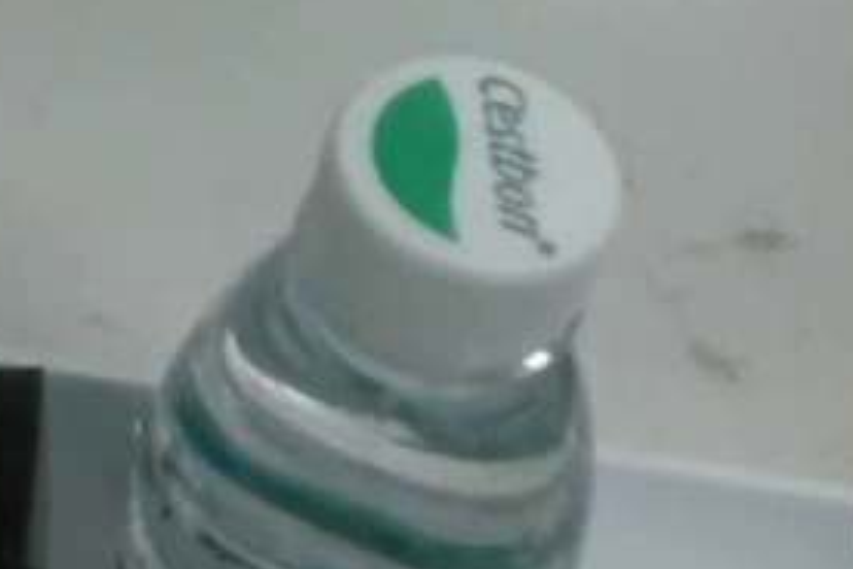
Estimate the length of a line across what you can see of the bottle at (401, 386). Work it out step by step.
Actual size ≈ 5.0 cm
Opposite edges: (180, 352), (586, 416)
Size in the image = √((586 - 180)² + (416 - 352)²) = 411 px
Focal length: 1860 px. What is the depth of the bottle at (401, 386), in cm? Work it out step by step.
Distance = focal length × actual size / size in the image = 1860 × 5.0 / 411 = 22.6 cm
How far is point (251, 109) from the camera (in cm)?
43.8
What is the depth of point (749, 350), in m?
0.408
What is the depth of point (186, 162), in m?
0.426
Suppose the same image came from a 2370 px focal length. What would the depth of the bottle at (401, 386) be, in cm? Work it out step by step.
Distance = focal length × actual size / size in the image = 2370 × 5.0 / 411 = 28.8 cm
